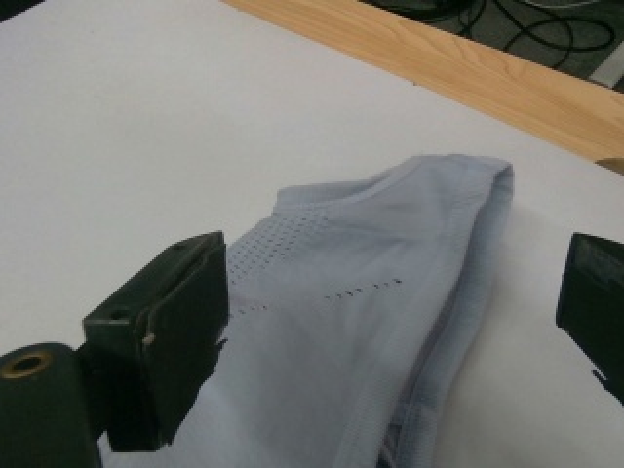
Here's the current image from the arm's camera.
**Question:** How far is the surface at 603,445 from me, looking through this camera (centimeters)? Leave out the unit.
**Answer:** 16

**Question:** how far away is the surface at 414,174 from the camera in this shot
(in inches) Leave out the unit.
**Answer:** 8

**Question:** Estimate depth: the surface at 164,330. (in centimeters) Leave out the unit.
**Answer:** 7

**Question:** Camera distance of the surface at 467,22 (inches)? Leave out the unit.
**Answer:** 55

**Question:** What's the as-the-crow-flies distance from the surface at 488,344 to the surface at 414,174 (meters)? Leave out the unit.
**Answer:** 0.09

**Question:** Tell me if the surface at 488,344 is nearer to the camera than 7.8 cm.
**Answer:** No

